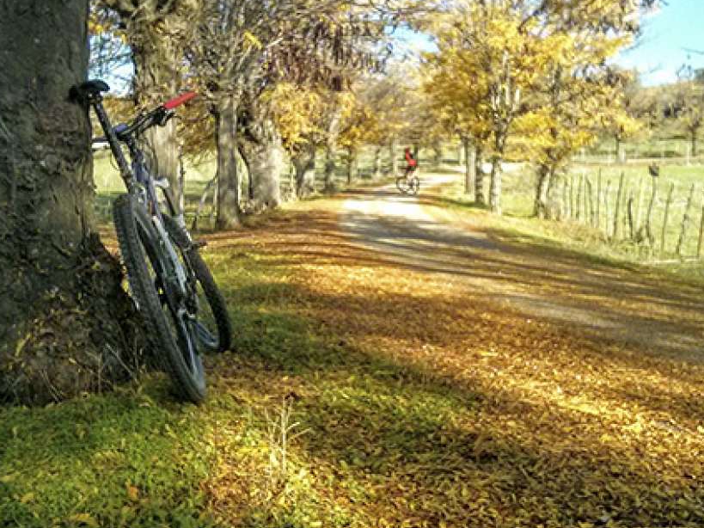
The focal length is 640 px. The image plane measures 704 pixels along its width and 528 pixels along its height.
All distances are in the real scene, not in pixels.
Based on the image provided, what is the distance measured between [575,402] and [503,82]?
62.4 feet

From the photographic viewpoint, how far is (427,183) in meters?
46.9

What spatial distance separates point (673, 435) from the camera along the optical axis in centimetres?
369

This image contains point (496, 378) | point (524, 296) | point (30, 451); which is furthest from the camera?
point (524, 296)

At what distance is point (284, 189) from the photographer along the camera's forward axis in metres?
36.3

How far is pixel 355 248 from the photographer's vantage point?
38.4 feet

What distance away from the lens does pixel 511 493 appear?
2873 millimetres

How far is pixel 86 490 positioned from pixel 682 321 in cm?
728

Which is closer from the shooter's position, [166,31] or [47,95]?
[47,95]

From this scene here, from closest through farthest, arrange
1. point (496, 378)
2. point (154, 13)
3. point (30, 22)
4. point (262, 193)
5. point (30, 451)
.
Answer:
point (30, 451)
point (30, 22)
point (496, 378)
point (154, 13)
point (262, 193)

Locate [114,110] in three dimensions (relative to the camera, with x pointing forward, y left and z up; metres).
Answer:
(13.91, 5.32, 3.44)

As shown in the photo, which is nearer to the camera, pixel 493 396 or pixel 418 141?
pixel 493 396

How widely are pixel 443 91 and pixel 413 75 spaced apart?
3709mm

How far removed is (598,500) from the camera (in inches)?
113

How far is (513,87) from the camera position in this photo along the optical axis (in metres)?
21.8

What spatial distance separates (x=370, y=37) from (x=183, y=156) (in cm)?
1153

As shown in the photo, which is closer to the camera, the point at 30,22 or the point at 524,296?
the point at 30,22

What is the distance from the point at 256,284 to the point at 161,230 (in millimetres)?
3253

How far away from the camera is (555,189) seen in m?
28.2

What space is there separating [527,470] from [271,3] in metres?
13.2

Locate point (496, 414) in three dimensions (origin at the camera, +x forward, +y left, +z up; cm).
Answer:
(377, -83, -86)

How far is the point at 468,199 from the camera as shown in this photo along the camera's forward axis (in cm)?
3245

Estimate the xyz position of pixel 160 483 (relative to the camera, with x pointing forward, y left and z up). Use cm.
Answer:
(271, 82, -94)
